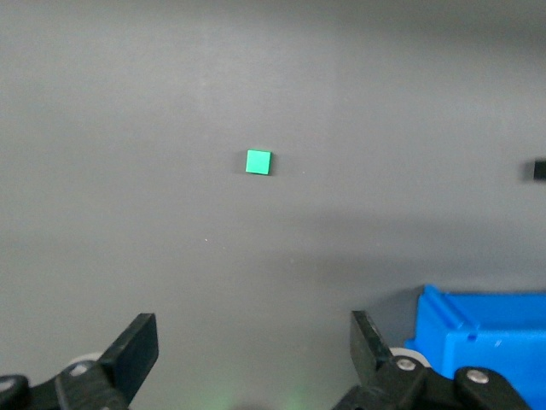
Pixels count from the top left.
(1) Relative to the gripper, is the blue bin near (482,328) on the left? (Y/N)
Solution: N
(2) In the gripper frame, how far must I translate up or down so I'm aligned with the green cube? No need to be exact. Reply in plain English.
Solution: 4 inches up.
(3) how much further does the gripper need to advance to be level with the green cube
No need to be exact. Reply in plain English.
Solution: 15 inches ahead.
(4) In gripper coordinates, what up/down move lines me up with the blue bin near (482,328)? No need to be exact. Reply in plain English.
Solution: It's 5 inches down.
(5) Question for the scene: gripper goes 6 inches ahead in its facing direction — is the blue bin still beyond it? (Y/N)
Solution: Y
